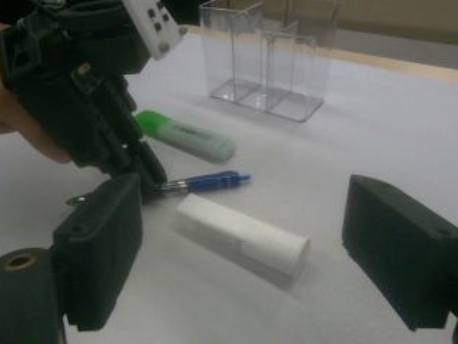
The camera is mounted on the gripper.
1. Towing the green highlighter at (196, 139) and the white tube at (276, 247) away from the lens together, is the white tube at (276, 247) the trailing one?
yes
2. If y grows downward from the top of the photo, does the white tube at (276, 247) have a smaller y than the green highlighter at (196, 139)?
no
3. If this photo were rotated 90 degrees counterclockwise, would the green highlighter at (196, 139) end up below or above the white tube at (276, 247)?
below
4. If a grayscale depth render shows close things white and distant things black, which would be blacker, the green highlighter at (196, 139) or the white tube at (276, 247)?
the green highlighter
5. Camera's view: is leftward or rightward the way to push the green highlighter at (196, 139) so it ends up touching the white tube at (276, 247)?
rightward
